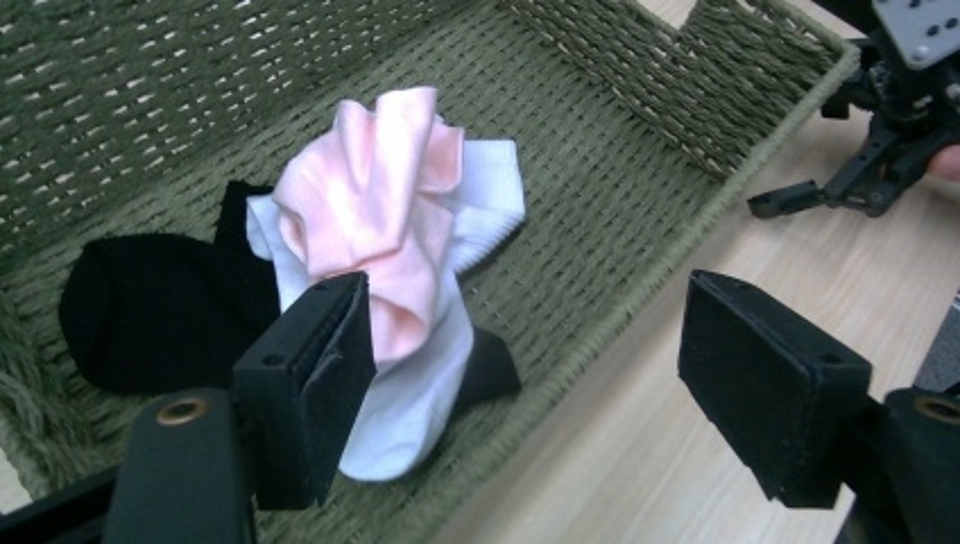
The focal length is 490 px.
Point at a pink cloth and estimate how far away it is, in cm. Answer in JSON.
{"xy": [365, 184], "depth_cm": 23.6}
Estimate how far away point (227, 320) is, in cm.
24.0
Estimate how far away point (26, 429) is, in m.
0.174
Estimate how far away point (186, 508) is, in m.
0.049
